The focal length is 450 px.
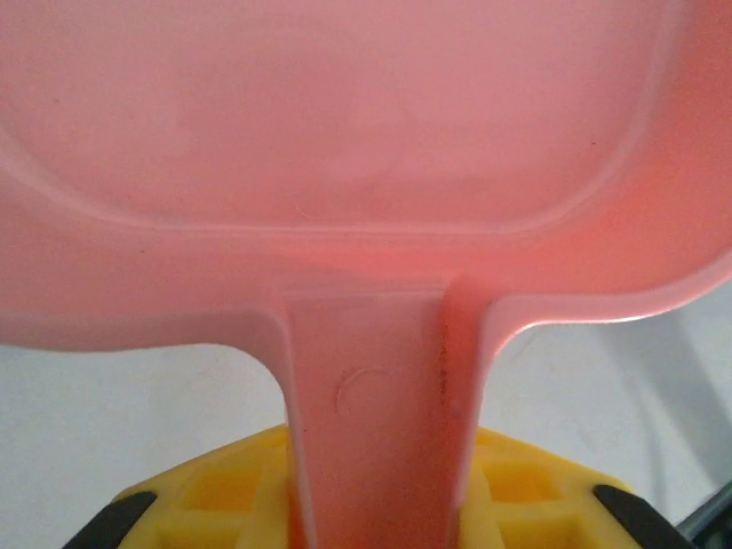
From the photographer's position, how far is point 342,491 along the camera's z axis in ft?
0.22

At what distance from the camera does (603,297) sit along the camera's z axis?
63 millimetres

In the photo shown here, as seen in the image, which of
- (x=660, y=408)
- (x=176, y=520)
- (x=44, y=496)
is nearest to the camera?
(x=176, y=520)

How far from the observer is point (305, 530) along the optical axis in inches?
2.54

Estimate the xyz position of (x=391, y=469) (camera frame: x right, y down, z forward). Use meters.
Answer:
(0.004, 0.029, 0.066)

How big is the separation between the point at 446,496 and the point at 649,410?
48.0cm

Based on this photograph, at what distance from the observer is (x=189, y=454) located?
29.5 centimetres

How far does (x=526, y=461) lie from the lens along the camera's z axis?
6.9 centimetres

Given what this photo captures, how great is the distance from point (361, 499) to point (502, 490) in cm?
2.3

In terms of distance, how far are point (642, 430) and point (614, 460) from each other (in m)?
0.05

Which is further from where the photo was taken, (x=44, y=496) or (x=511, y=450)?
(x=44, y=496)

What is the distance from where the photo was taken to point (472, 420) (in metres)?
0.06

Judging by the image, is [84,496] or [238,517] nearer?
[238,517]

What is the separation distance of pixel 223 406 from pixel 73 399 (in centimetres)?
9.0

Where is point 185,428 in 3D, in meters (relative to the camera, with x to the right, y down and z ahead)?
(-0.120, 0.103, 0.297)

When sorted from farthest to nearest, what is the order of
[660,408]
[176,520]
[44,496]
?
[660,408] → [44,496] → [176,520]

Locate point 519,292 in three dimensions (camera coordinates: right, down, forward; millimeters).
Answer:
(21, 3, 62)

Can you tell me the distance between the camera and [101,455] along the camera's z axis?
278 millimetres

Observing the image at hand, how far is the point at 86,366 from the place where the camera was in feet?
0.93

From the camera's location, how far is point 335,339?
62 millimetres

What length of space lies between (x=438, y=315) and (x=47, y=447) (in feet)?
1.00

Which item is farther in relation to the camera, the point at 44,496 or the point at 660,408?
the point at 660,408

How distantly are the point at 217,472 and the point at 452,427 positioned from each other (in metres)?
0.04
